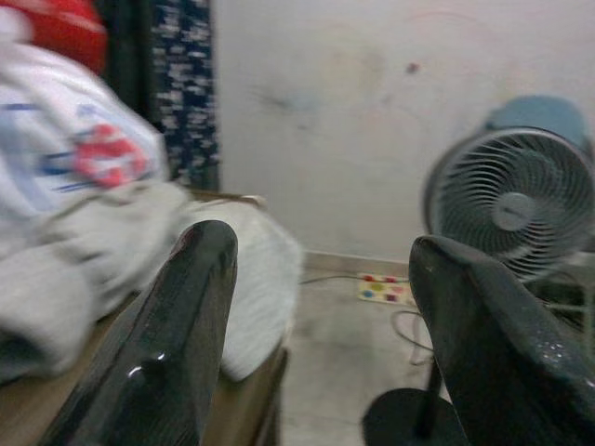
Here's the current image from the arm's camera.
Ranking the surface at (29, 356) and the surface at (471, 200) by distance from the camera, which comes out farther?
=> The surface at (471, 200) is the more distant one.
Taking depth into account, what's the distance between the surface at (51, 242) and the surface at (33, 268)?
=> The distance is about 0.020 m.
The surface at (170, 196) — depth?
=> Depth: 0.396 m.
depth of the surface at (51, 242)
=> Depth: 0.234 m.
